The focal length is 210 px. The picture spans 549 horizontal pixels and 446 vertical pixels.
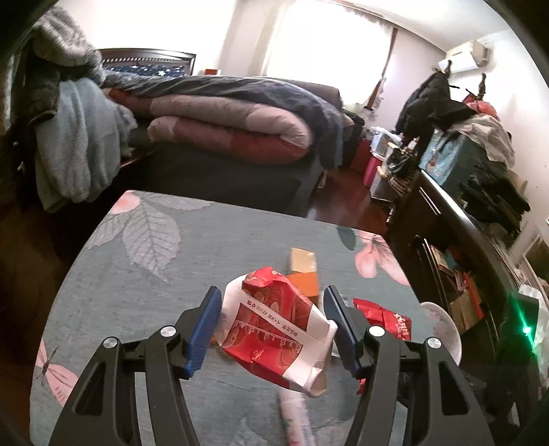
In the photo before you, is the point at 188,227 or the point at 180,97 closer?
the point at 188,227

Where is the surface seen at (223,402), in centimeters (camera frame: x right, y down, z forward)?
(-4.5, 15.5, 14.7)

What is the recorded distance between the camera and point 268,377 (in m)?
0.087

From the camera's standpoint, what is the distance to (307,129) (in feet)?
1.578

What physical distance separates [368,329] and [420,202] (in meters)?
1.312

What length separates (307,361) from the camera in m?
0.084

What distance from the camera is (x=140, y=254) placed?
24.7cm

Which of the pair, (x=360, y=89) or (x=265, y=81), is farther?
(x=360, y=89)

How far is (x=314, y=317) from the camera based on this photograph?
0.308 ft

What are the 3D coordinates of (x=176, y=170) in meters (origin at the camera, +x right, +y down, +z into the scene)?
(-0.315, -0.219, 0.629)

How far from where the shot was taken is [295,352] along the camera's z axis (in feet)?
0.292

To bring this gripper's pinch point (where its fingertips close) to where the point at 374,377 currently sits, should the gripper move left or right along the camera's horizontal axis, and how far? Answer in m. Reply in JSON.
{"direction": "right", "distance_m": 0.033}

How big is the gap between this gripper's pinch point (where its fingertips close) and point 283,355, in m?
0.047

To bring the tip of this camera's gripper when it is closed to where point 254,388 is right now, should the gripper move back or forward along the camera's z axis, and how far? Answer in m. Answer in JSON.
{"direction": "forward", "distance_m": 0.035}

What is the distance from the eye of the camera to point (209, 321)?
89 millimetres

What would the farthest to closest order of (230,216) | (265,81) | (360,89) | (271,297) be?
(360,89), (265,81), (230,216), (271,297)

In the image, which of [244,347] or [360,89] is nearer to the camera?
[244,347]

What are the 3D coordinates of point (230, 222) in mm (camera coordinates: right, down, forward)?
(-68, -22, 348)

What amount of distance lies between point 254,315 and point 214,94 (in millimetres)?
634

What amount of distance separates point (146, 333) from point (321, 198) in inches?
67.17

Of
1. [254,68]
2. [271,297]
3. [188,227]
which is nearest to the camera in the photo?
[271,297]

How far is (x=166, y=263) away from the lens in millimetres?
250

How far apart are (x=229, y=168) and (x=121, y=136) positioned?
37.5 centimetres

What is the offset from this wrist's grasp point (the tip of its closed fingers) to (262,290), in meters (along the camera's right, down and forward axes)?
(-0.005, -0.005, -0.018)

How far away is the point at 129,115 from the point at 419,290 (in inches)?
52.67

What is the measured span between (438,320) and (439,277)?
0.318 m

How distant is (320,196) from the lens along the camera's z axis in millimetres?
1752
